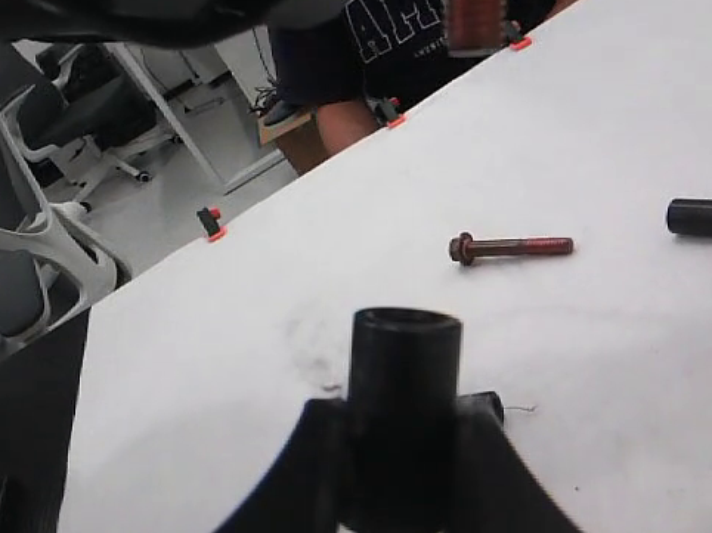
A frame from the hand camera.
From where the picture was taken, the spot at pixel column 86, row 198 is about 337.1 centimeters away.
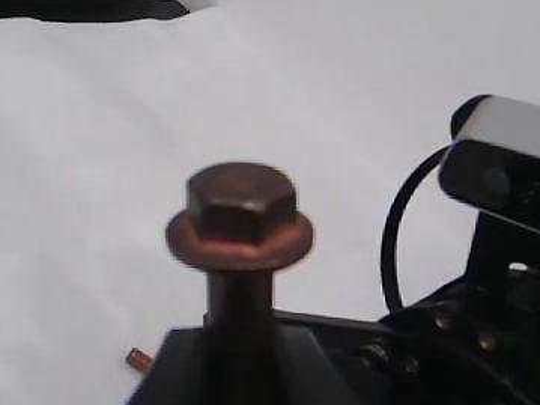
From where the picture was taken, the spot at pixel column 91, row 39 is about 61.9 centimeters away.
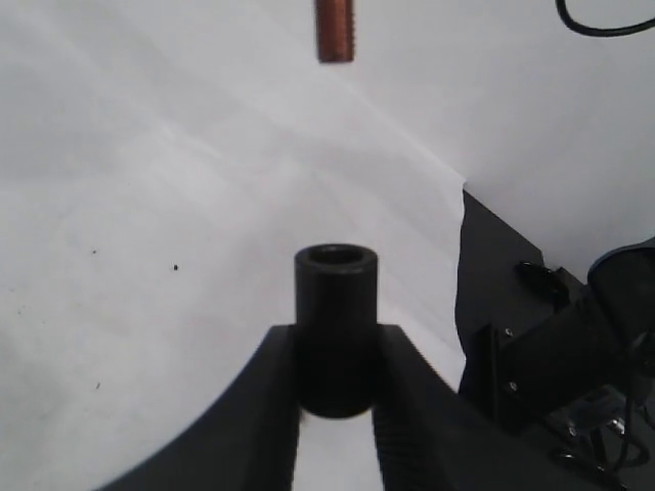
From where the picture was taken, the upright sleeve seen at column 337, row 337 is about 10.5 centimeters away.
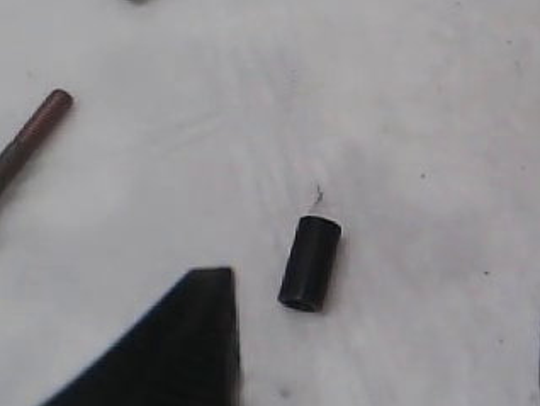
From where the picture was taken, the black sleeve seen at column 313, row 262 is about 32.3 centimeters away.
